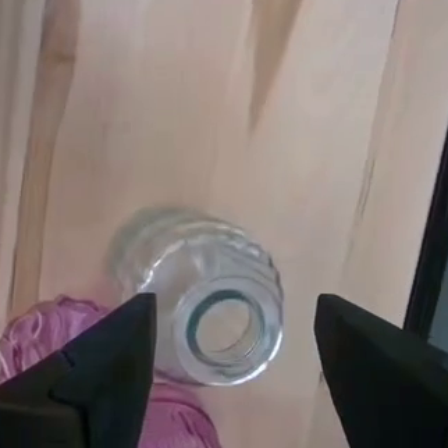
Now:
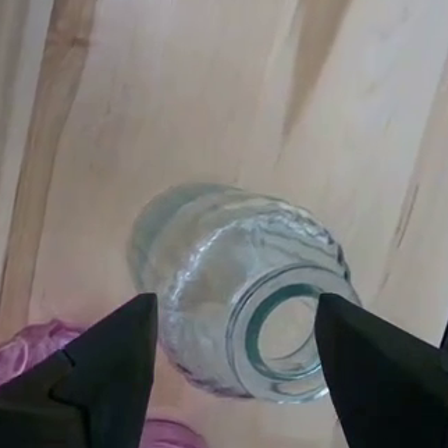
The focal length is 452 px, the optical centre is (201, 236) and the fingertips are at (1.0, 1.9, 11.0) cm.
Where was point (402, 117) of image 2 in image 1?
[353, 111]
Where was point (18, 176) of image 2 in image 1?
[22, 177]
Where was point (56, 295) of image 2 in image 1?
[61, 277]
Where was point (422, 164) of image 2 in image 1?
[374, 151]
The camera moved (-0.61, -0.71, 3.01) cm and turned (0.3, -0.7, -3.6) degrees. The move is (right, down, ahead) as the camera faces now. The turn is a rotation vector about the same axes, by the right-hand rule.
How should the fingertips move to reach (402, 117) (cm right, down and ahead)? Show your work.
Match in image 1: (353, 111)
Lens distortion: small
Without the rotation = (353, 111) rotated by (-0.3, 0.7, 3.6) degrees = (366, 123)
Disparity in x = 366 - 402 = -36 px
Pixels from centre = 366 - 201 = 165 px
Depth = (focal length · move right - pixels from centre · move ahead) / disparity = (452 · (-0.61) - 165 · 3.01) / (-36) = (-275.72 - 496.65) / (-36) = -772.37 / (-36) = 21.5 cm
Right of the camera = (x - centre x) · depth / focal length = (402 - 201) · 21.5 / 452 = 9.6 cm
Down from the camera = (y - centre y) · depth / focal length = (117 - 236) · 21.5 / 452 = -5.7 cm
From the fingertips = (right, down, depth) - fingertips = (9.6, -5.7, 21.5) - (1.0, 1.9, 11.0) = (8.6, -7.6, 10.5) cm
Between the fingers? no
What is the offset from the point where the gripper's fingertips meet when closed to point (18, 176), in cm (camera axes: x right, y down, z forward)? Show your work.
Match in image 1: (22, 177)
Lens distortion: small
Without the rotation = (22, 177) rotated by (-0.3, 0.7, 3.6) degrees = (32, 169)
Disparity in x = 32 - 18 = 14 px
Pixels from centre = 32 - 201 = -169 px
Depth = (focal length · move right - pixels from centre · move ahead) / disparity = (452 · (-0.61) - (-169) · 3.01) / 14 = (-275.72 - (-508.69)) / 14 = 232.97 / 14 = 16.6 cm
Right of the camera = (x - centre x) · depth / focal length = (18 - 201) · 16.6 / 452 = -6.7 cm
Down from the camera = (y - centre y) · depth / focal length = (176 - 236) · 16.6 / 452 = -2.2 cm
From the fingertips = (right, down, depth) - fingertips = (-6.7, -2.2, 16.6) - (1.0, 1.9, 11.0) = (-7.7, -4.1, 5.6) cm
Between the fingers? no
